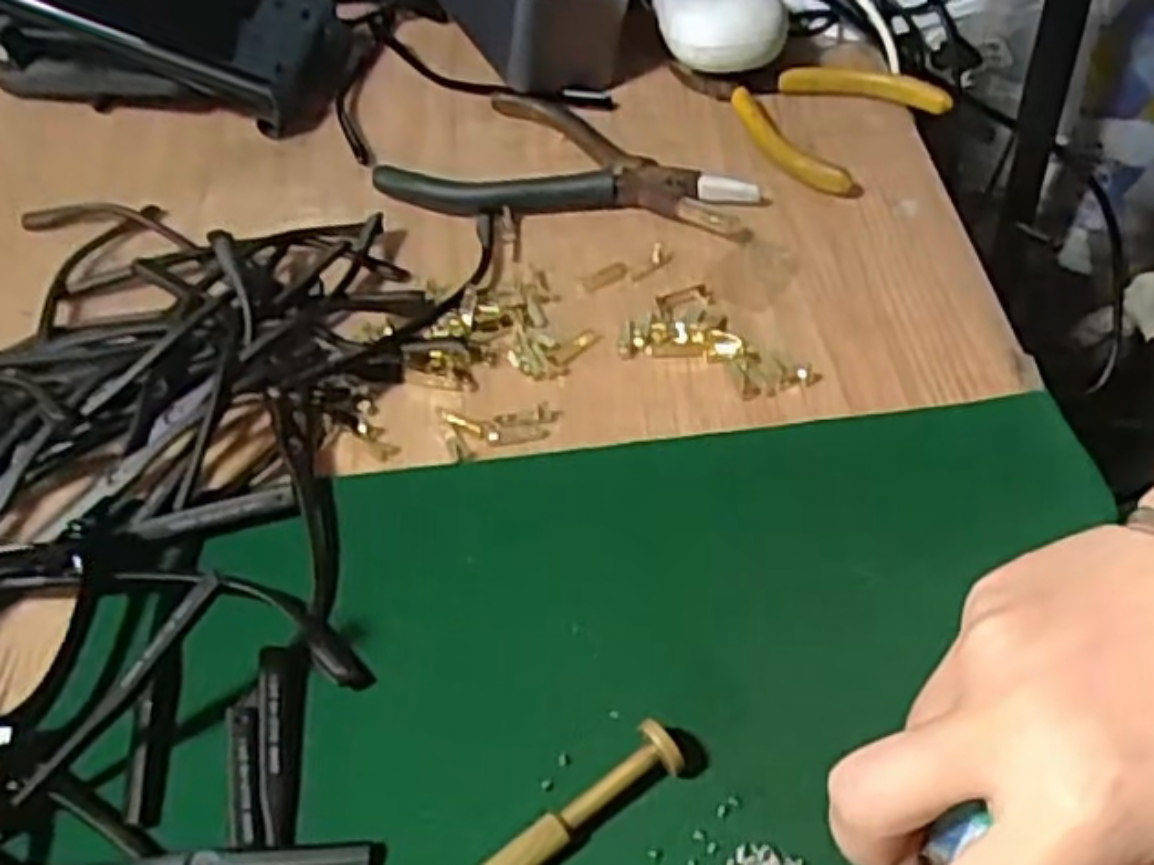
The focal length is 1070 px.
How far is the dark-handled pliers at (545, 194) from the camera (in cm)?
44.4
